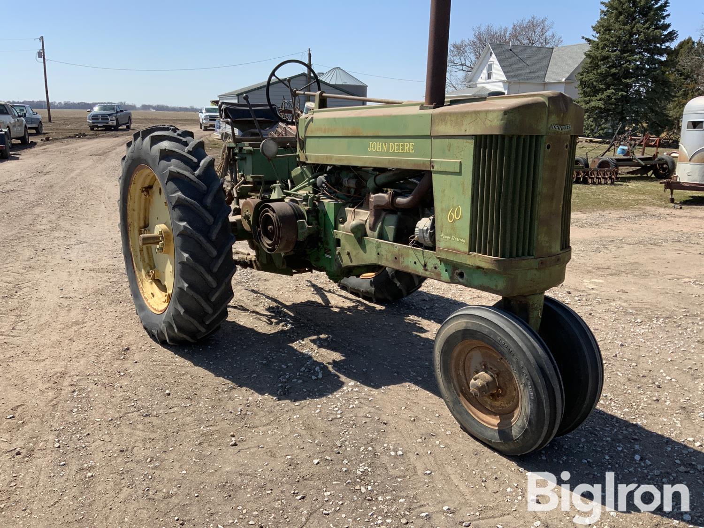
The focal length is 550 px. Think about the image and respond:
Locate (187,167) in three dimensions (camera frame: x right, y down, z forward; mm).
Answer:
(-1251, -732, 4199)

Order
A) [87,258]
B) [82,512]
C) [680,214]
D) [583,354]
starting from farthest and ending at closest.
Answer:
[680,214] → [87,258] → [583,354] → [82,512]

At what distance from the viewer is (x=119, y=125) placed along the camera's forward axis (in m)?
34.3

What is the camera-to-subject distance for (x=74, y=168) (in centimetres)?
1614

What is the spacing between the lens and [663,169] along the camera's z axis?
1817 centimetres

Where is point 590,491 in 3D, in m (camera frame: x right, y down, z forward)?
(1.27, 1.21, 2.94)

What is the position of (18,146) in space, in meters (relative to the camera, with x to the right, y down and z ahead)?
(-13.21, -4.66, 21.84)

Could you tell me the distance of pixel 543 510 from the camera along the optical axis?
2.79 metres

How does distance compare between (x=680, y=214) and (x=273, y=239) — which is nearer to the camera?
(x=273, y=239)

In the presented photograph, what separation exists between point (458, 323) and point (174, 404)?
1950 millimetres

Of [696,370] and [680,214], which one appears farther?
[680,214]

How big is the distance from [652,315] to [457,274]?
10.8ft

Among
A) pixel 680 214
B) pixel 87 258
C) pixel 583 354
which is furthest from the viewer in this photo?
pixel 680 214

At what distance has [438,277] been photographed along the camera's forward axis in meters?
3.49

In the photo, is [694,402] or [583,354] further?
[694,402]

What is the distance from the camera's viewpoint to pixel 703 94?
93.7 ft

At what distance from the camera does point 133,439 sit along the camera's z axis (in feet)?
10.8

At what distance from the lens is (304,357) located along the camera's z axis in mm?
4398

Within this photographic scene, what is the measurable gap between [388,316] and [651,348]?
235 cm

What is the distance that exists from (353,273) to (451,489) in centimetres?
208

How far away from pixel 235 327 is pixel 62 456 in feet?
6.64

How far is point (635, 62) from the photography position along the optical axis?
1083 inches

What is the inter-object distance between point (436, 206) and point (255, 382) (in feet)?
5.96
